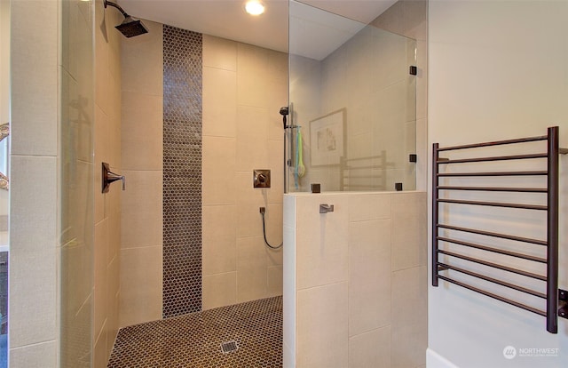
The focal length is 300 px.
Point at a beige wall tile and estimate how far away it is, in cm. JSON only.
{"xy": [32, 250], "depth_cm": 86.0}
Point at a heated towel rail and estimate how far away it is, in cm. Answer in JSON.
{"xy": [477, 251], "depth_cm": 145.9}
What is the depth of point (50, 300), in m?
0.877
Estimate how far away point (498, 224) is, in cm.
137.0
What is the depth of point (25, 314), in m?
0.858
